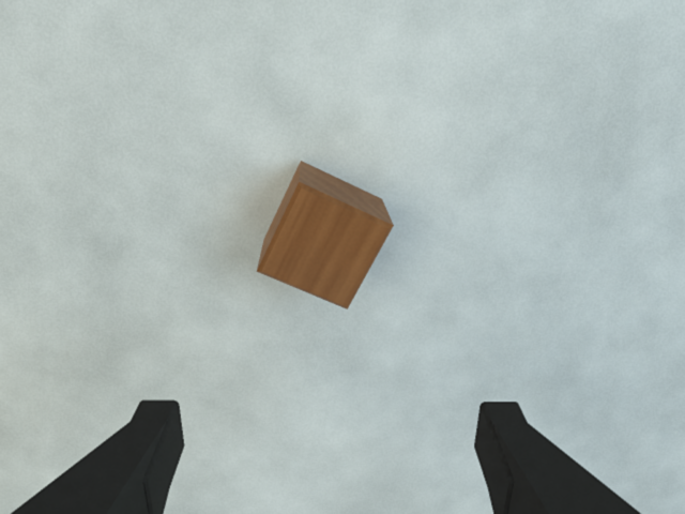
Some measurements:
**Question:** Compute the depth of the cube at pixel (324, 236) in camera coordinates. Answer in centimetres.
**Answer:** ~18.2 cm.

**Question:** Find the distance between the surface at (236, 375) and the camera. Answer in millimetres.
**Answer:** ~242 mm.

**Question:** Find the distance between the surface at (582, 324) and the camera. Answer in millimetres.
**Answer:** ~242 mm.

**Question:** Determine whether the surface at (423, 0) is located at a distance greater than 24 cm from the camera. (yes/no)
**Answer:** No.

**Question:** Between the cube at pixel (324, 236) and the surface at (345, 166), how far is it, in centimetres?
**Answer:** ~3.9 cm.

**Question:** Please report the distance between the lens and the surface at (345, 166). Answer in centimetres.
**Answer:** ~20.9 cm.

